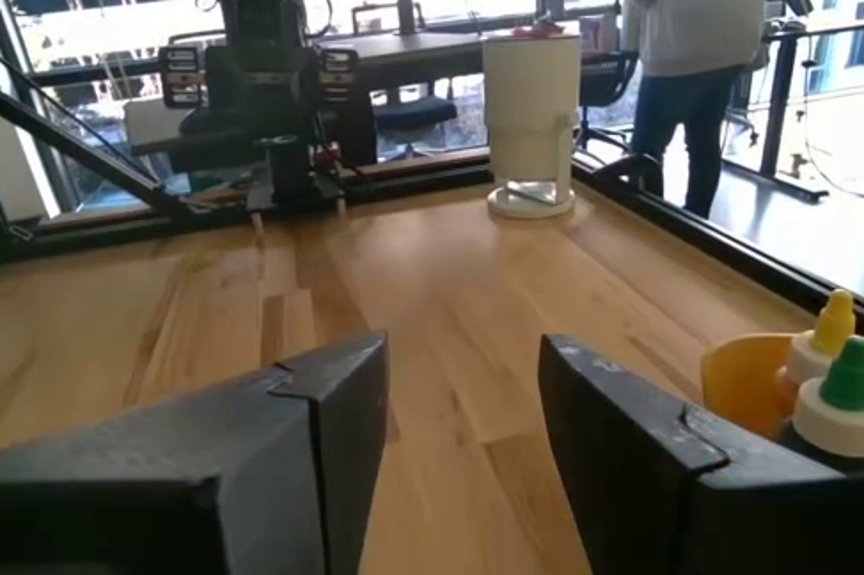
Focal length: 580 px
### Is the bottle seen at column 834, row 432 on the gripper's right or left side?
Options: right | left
right

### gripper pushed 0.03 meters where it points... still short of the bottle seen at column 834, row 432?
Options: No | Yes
Yes

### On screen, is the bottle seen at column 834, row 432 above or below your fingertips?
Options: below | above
below

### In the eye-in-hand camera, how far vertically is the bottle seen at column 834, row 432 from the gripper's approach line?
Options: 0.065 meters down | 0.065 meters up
0.065 meters down

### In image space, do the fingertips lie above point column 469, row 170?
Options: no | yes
no

